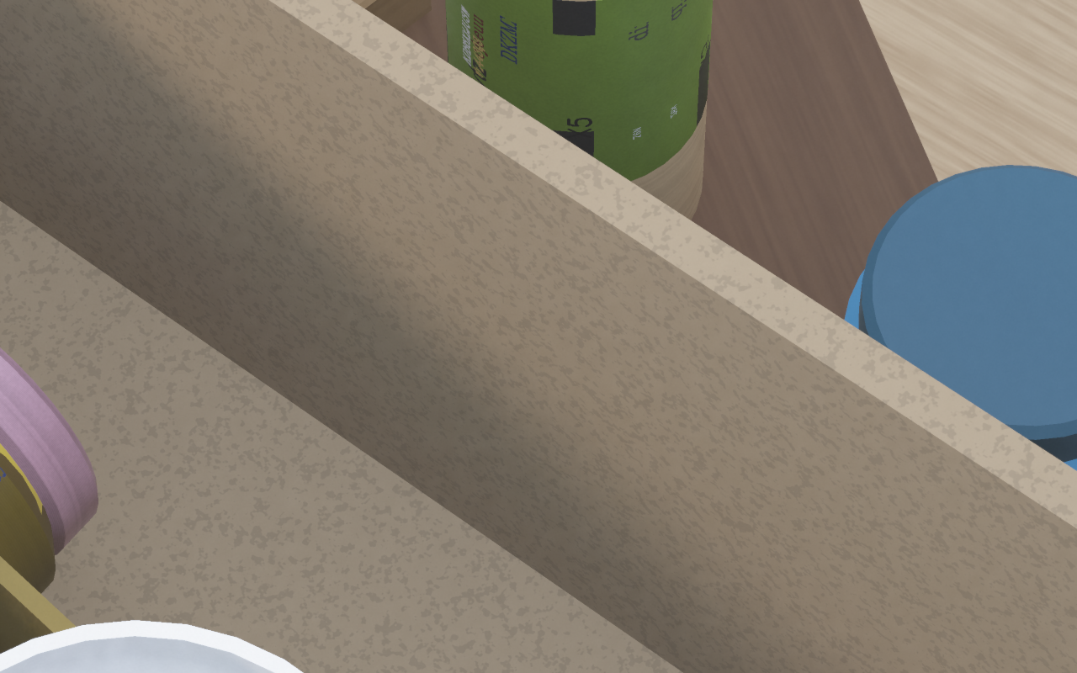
distance from camera to point (994,272): 87 cm
sensor-to-point (1044,142) distance: 210 cm
point (994,272) distance from point (397,22): 23 cm
estimated 3D distance, point (85,111) to point (986,474): 25 cm
